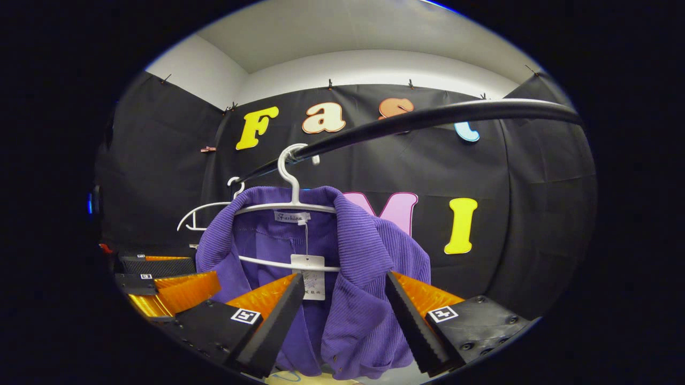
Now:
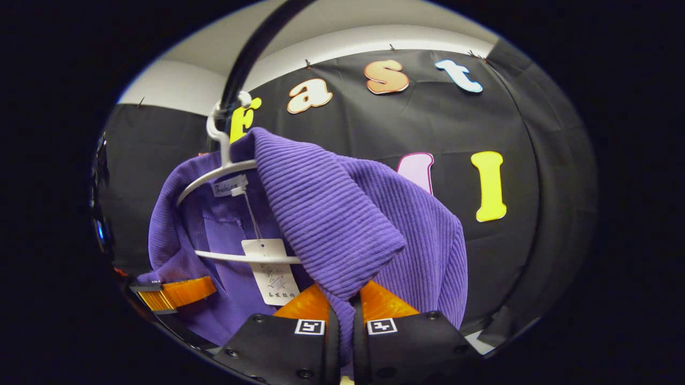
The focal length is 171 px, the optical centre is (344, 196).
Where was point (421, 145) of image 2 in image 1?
[411, 186]
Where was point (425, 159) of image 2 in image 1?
[410, 198]
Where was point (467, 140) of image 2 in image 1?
[451, 186]
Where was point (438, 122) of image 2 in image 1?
[429, 167]
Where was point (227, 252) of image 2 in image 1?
[273, 260]
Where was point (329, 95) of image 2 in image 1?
[343, 123]
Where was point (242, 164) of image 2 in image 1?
[311, 206]
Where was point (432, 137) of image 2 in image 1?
[421, 179]
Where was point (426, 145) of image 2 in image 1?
[415, 187]
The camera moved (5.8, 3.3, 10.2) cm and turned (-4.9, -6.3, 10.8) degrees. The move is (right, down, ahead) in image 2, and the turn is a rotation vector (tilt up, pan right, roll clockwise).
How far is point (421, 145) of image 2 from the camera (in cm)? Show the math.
In image 1: (411, 186)
Lens distortion: too large to triangulate
Estimated depth: about 50.7 cm
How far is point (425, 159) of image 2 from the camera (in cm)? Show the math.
In image 1: (410, 198)
Lens distortion: too large to triangulate
Estimated depth: about 49.6 cm
